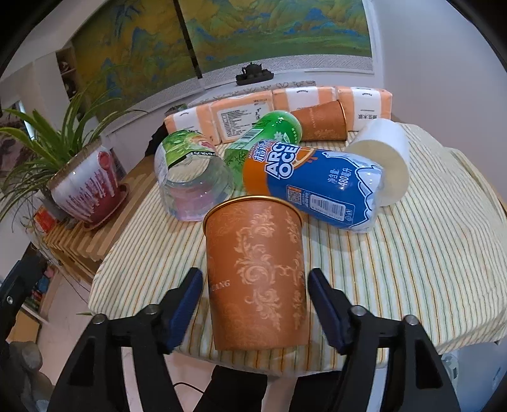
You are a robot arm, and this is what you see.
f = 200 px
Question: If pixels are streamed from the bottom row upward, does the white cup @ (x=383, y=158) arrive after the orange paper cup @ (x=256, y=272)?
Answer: yes

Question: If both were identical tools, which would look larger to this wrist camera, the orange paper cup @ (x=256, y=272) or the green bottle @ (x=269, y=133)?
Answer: the orange paper cup

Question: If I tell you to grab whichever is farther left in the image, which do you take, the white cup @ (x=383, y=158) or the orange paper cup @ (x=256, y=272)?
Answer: the orange paper cup

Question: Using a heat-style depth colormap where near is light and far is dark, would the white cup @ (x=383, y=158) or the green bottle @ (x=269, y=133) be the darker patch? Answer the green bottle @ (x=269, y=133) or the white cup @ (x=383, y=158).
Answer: the green bottle

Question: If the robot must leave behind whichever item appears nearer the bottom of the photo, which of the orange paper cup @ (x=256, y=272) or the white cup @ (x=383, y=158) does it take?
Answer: the white cup

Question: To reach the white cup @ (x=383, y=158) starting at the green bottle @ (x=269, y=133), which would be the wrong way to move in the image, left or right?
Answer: left

